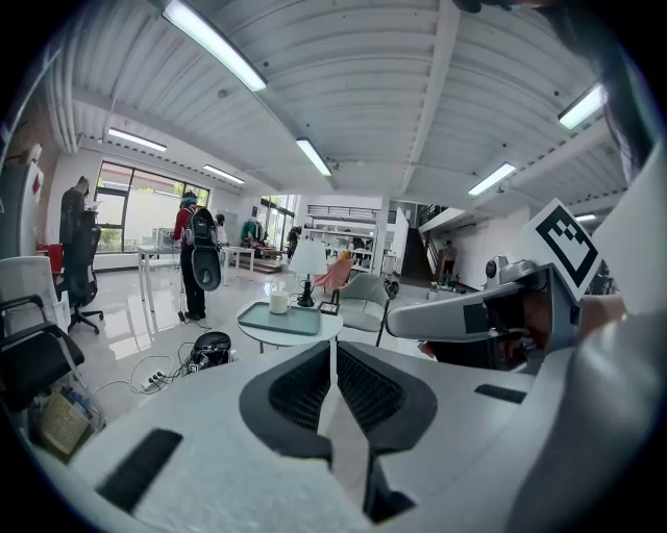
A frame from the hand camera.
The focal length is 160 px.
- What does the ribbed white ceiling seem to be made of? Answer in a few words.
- Corrugated metal sheets
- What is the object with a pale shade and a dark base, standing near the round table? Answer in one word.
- Lamp
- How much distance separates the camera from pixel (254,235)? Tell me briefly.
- The camera is 5.22 meters from pixel (254,235).
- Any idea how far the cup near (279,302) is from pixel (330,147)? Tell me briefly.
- Somewhere around 2.99 meters.
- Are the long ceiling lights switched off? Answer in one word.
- No
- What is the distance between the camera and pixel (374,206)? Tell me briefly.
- Roughly 4.91 meters from the viewpoint.
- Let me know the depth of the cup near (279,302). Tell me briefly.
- It's 0.67 meters away.
